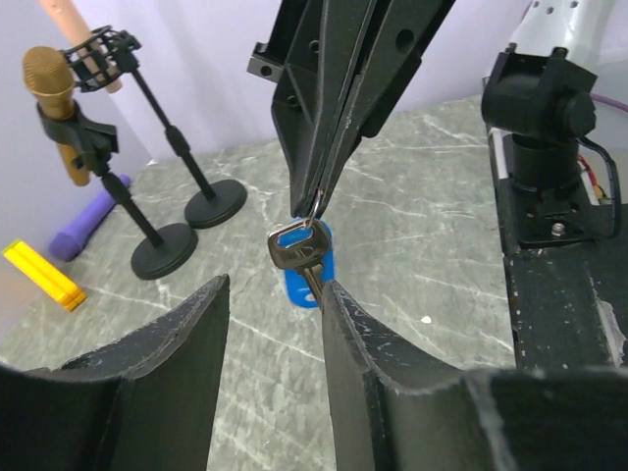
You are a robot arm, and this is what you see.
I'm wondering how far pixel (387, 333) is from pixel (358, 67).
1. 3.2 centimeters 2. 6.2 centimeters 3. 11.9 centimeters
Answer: 3
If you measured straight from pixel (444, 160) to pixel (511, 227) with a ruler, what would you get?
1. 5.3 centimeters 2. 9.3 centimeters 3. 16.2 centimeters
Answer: 3
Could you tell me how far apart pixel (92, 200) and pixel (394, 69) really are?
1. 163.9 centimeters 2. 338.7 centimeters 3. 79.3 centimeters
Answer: 3
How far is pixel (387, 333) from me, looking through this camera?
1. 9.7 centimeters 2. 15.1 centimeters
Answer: 1
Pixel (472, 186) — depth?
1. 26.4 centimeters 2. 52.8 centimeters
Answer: 2
